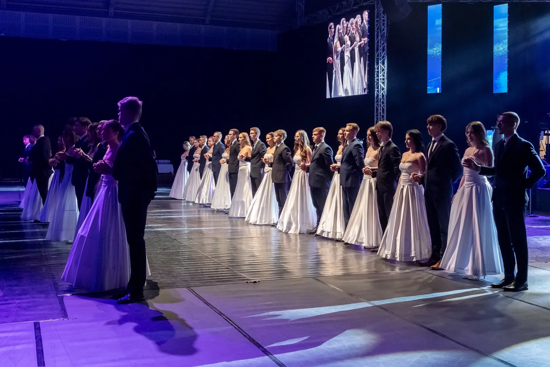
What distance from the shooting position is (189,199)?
542 inches

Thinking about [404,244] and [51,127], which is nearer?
[404,244]

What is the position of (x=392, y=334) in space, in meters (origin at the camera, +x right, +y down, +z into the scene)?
(0.73, 0.94, 3.40)

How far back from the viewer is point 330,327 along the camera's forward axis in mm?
3529

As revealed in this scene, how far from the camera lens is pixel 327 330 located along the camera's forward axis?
3473mm

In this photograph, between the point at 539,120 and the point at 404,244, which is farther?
the point at 539,120

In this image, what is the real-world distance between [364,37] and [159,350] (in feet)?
41.2

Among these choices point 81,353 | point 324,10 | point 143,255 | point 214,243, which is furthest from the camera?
point 324,10

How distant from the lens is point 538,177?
4.43 metres

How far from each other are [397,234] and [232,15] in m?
15.1

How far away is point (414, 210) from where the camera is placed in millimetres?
5734

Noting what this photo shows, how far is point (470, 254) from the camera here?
197 inches

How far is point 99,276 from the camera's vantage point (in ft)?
14.4

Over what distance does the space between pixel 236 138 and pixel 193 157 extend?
132 inches

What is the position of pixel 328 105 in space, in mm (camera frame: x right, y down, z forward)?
(1605, -2339, 16344)

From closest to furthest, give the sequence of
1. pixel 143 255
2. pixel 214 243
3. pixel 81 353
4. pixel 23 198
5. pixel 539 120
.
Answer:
pixel 81 353 < pixel 143 255 < pixel 214 243 < pixel 23 198 < pixel 539 120

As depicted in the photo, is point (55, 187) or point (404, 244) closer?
point (404, 244)

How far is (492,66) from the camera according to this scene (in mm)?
13438

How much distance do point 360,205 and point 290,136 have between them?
11.8 metres

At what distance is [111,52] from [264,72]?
535 cm

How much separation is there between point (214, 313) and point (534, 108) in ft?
38.8

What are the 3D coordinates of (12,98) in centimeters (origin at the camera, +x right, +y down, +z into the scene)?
(-819, -265, 1698)

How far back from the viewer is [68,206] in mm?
7164
